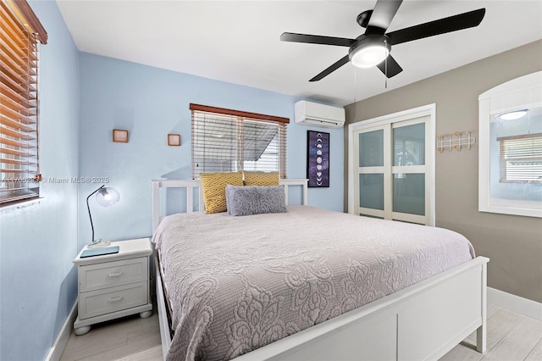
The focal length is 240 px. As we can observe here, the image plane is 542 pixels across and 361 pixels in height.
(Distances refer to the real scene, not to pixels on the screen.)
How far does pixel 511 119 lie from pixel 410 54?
44.0 inches

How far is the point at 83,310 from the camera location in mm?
1800

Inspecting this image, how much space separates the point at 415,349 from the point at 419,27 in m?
1.88

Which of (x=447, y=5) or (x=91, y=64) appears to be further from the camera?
(x=91, y=64)

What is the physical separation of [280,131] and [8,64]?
9.09ft

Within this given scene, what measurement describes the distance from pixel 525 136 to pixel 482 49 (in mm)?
898

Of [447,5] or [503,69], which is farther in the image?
[503,69]

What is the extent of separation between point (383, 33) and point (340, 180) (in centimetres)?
266

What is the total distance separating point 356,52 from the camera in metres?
1.68

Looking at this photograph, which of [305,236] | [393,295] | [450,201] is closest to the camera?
[393,295]

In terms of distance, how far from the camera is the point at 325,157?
12.5ft

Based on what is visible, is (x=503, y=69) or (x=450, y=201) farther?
(x=450, y=201)

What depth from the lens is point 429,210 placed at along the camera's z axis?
2949mm

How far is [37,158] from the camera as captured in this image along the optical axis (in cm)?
130

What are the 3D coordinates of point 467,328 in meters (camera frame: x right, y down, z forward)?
(1.28, 0.96, 1.54)

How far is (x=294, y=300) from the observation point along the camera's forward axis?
2.95ft

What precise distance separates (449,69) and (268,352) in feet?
10.8

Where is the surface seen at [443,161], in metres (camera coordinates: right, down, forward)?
(2.02, -0.22, 2.76)

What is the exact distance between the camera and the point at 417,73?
2756mm

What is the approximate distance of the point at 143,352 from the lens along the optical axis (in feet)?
5.31

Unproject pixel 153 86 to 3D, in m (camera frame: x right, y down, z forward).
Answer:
(-1.29, -1.04, 2.61)

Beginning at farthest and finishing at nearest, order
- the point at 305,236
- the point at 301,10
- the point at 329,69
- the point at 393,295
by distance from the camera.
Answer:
the point at 329,69
the point at 301,10
the point at 305,236
the point at 393,295

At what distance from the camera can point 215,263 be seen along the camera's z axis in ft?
3.37
